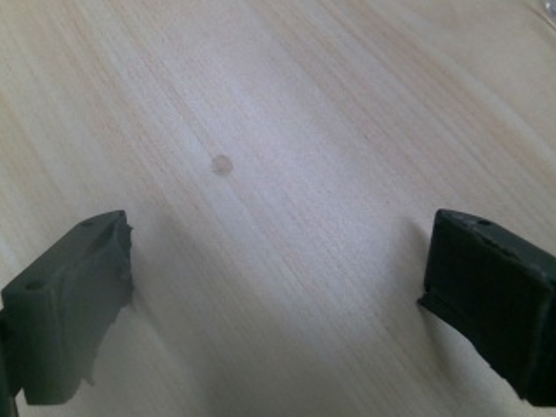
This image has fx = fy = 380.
For this photo, is point <174, 284> or point <534, 308> closer to the camera? point <534, 308>
how far is it point <423, 348> to point <308, 252> Approximately 3.9 centimeters.
From where this photo was taken, how far away is point <278, 160>? About 11.3 centimeters from the camera.
Can you tell how far point <360, 343> is from the camera? The depth is 10.2 centimeters.
How far from the camera would you say point <308, 252> is? That's 10.7 centimeters.
